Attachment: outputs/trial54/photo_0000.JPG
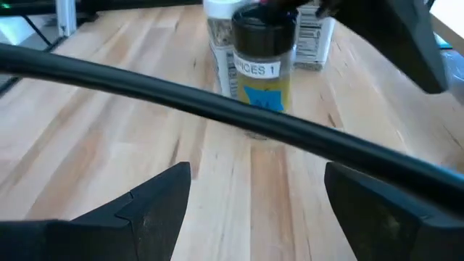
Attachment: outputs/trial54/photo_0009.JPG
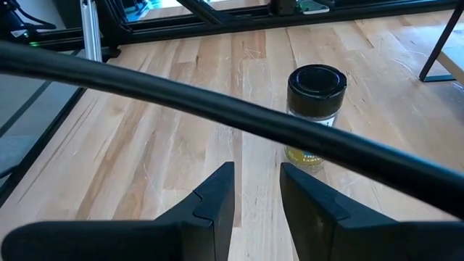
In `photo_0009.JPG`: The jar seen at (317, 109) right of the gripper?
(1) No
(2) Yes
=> 2
